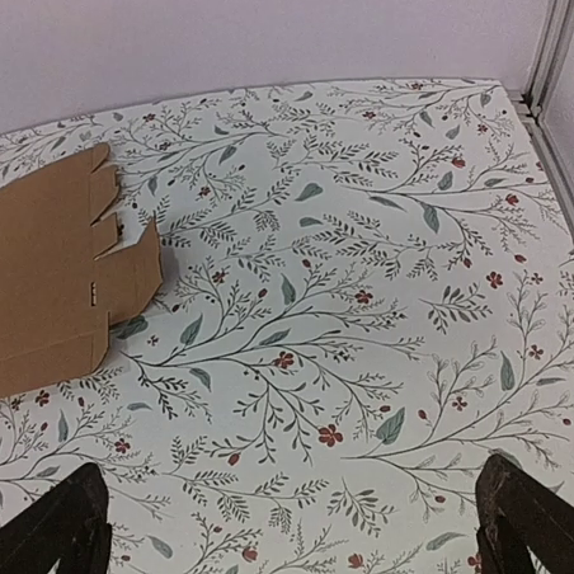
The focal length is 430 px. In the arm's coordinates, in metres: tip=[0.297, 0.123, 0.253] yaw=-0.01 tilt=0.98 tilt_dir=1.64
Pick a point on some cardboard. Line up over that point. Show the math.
Cardboard: pixel (43, 300)
Going straight down, the gripper lands at: (331, 498)
Gap right in the picture ≈ -0.298 m
Gap up in the picture ≈ 0.191 m
Picture right, in the arm's axes = (cos(yaw), sin(yaw)) = (cos(-0.01), sin(-0.01)) = (1.000, -0.010)
Picture up, in the arm's axes = (-sin(yaw), cos(yaw)) = (0.010, 1.000)
Move = gap right · picture right + gap up · picture up = -0.298 · (1.000, -0.010) + 0.191 · (0.010, 1.000) = (-0.296, 0.194) m
New position = tip + move = (0.297, 0.123) + (-0.296, 0.194) = (0.001, 0.317) m
Length of the move = √((-0.296)² + 0.194²) = 0.354 m
Lined up before the move (within 0.02 m)? 0.354 ≥ 0.02, so no
